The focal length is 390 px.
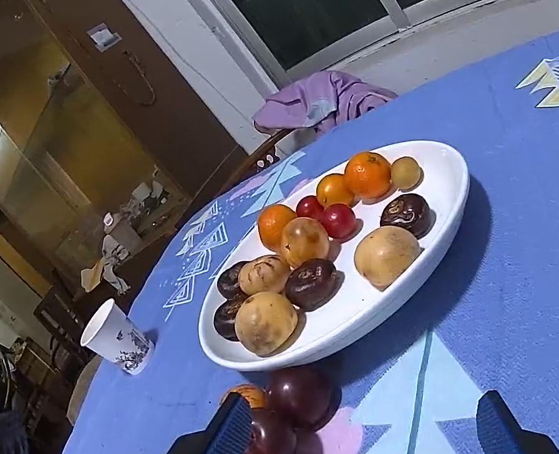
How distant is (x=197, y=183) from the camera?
140.7 centimetres

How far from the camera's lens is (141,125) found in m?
1.257

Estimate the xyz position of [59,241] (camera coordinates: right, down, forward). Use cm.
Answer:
(-119.5, 1.6, 183.3)

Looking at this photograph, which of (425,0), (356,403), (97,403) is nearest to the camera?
(356,403)

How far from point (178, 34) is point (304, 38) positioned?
506 mm

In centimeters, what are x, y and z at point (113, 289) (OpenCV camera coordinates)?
(-73.5, 23.7, 156.1)

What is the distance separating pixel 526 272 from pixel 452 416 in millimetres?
99

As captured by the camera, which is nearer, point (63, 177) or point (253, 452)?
point (253, 452)

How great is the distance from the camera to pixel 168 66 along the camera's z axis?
1.437m

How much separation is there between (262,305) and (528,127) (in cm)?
28.3

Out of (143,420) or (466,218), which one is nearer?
(466,218)

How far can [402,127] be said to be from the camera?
45.3 centimetres

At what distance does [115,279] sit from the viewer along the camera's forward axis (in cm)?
151.5

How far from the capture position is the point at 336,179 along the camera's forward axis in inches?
14.54

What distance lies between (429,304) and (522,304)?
6.2cm

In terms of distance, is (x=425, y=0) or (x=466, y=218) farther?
(x=425, y=0)

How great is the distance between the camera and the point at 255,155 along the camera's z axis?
1.281 metres

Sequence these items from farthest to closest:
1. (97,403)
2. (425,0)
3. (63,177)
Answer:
(63,177)
(425,0)
(97,403)

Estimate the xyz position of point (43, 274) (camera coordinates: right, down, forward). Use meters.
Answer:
(-2.656, 0.368, 3.685)

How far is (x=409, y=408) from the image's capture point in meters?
0.179

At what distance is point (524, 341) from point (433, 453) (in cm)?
7.6

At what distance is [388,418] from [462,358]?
53 millimetres

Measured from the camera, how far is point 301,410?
202 millimetres
